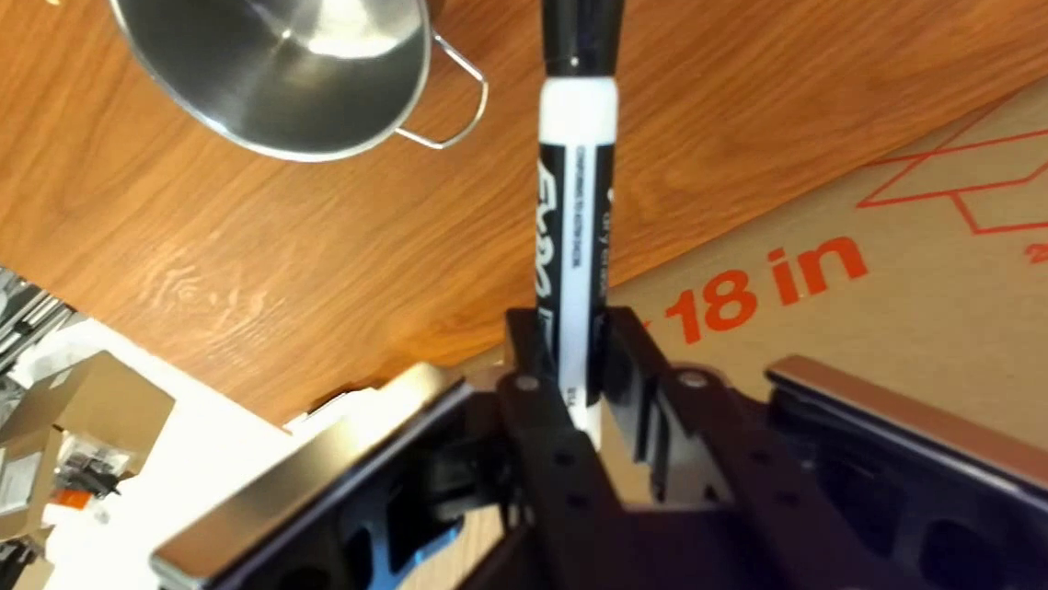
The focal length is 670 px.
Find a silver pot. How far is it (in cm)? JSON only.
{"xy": [280, 32], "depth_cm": 26.8}
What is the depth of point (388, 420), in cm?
11.5
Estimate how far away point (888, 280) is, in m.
0.242
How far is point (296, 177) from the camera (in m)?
0.321
